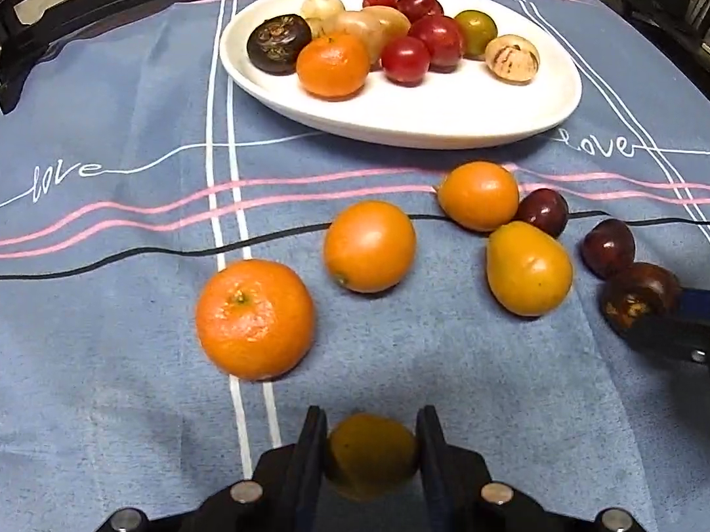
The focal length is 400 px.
To pick up the small orange fruit @ [254, 313], how wide is it across? Report lengths in cm. A rough figure will do. Number only.
4
closest to cam between the plate @ [462, 109] and the small orange fruit @ [254, 313]?
small orange fruit
